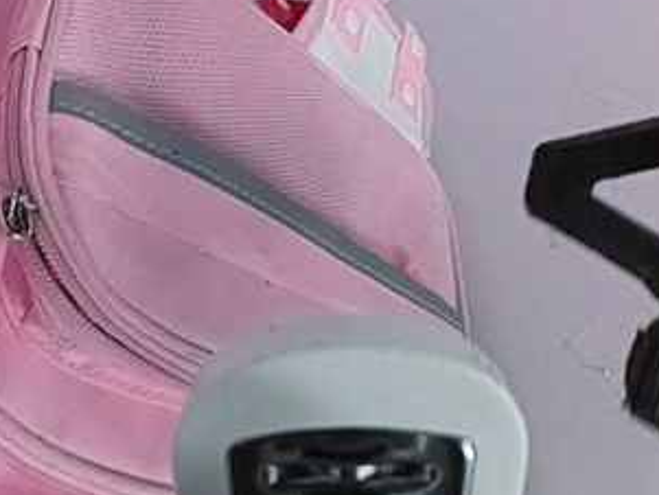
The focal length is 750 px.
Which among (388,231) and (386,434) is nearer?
(386,434)

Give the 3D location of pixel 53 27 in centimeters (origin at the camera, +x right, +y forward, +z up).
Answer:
(-7.1, 18.0, 5.8)

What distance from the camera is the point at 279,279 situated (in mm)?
220

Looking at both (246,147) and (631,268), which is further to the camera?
(246,147)

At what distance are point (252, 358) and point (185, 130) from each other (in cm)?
12.4

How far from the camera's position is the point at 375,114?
326 millimetres

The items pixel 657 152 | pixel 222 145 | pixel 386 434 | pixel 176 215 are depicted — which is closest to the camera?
pixel 386 434

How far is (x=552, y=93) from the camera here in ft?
2.262

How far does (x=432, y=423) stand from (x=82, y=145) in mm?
113

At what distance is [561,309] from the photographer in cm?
66.0

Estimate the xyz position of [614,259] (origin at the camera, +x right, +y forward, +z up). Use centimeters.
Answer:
(6.7, 16.7, -0.2)

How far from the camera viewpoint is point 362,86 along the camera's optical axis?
340mm

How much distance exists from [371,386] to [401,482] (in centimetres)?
1.5

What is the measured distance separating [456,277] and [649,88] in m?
0.413

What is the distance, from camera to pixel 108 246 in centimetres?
16.9

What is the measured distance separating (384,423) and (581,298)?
0.595m

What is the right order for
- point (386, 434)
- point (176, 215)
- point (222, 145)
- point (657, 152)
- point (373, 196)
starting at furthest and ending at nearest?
point (373, 196) > point (222, 145) > point (176, 215) > point (657, 152) > point (386, 434)

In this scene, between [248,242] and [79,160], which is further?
[248,242]

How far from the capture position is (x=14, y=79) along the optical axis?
170 mm

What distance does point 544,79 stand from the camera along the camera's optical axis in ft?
2.280

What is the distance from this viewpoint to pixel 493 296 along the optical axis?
699 mm

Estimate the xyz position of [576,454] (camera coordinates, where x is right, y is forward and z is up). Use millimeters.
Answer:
(225, 633, -185)

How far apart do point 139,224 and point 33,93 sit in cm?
4.2
